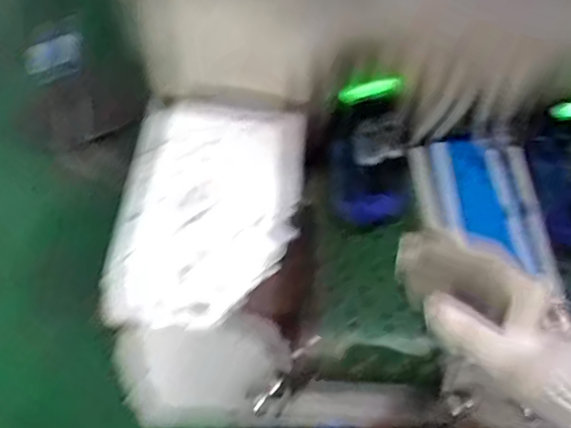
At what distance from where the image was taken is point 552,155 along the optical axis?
64.7 cm

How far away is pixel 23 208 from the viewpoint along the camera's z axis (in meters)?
2.374

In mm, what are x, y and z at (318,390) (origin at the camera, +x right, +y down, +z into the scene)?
(34, 183, 605)

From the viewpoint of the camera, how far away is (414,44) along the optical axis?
59.9cm

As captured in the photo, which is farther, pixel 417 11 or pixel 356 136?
pixel 356 136

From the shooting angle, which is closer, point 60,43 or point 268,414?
point 268,414

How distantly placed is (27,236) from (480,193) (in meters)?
2.164

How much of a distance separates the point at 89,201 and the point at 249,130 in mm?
1826

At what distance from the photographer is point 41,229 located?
238.0 cm

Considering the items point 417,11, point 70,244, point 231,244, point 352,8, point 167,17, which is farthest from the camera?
point 70,244

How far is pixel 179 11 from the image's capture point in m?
0.672

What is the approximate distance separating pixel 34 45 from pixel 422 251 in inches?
76.67

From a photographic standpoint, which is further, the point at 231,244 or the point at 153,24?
the point at 153,24

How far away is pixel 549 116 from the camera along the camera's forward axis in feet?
2.099

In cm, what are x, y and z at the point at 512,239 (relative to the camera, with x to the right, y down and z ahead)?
(24.9, 2.8, 63.8)

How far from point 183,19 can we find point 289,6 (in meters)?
0.124

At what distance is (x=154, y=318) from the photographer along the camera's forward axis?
19.22 inches

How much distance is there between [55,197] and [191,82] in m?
1.776

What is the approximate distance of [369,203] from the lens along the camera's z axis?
2.180 feet

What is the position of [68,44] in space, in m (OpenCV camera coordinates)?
(-0.751, -0.584, 2.013)

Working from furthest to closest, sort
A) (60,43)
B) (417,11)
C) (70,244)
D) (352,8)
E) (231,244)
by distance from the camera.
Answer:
(70,244) > (60,43) > (352,8) > (231,244) > (417,11)

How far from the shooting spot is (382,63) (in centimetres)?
70.0

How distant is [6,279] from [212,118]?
2.181m
